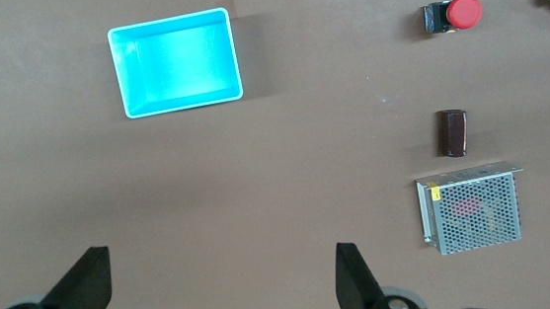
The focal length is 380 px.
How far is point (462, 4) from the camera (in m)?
0.44
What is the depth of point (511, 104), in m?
0.53
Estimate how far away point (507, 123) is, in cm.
53.3
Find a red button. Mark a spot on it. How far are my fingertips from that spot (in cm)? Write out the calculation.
Where the fingertips would meet: at (224, 253), depth ~ 16.4 cm
Red button: at (464, 11), depth ~ 43.7 cm
Forward = object depth - fingertip depth = 43.7 - 16.4 = 27.3 cm
Right of the fingertips ~ 25.8 cm
Down from the fingertips ~ -17.5 cm
Straight-line distance = sqrt(forward**2 + right**2 + down**2) = sqrt(27.3**2 + 25.8**2 + (-17.5)**2) = 41.4 cm
